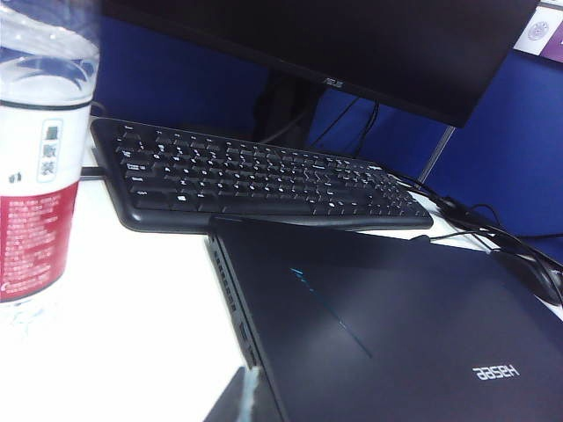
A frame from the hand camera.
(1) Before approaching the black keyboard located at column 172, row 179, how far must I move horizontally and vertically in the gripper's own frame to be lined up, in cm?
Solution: left by 9.9 centimetres, then down by 7.2 centimetres
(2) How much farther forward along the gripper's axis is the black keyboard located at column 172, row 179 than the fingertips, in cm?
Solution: approx. 26.8 centimetres
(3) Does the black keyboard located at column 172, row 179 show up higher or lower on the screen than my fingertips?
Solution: higher
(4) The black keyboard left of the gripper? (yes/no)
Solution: yes
